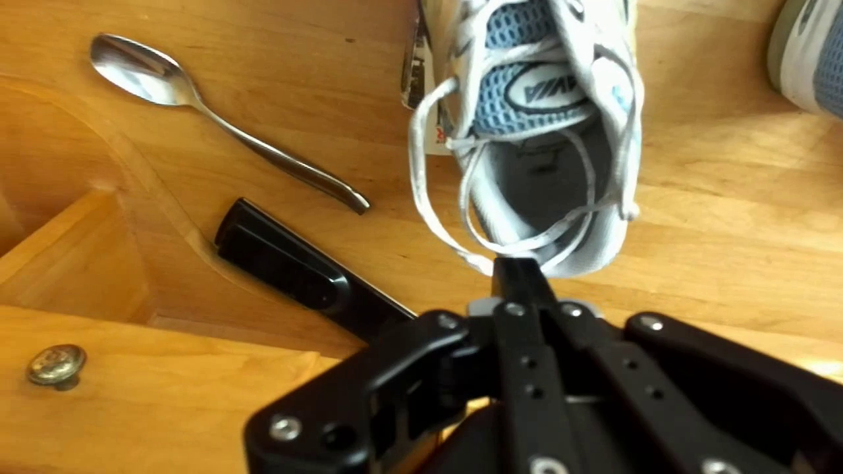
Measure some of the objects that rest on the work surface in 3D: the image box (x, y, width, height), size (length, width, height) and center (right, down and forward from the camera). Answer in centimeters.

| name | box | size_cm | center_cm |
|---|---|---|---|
| metal spoon | [90, 34, 280, 180] | [20.3, 3.3, 2.1] | [-12.9, -7.3, 34.7] |

